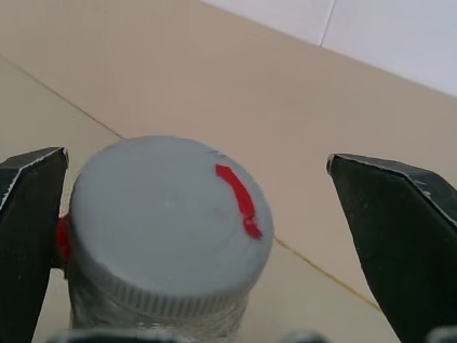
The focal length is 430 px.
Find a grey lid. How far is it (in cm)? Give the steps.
Position in the image: (169, 225)
Opposite edges: (70, 227), (272, 227)
Apparent size = 272 − 70 = 202 px
Real size ≈ 4.0 cm
Distance = focal length × real size / apparent size = 430 × 4.0 / 202 = 8.5 cm
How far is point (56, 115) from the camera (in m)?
0.39
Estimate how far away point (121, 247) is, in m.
0.08
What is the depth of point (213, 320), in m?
0.08
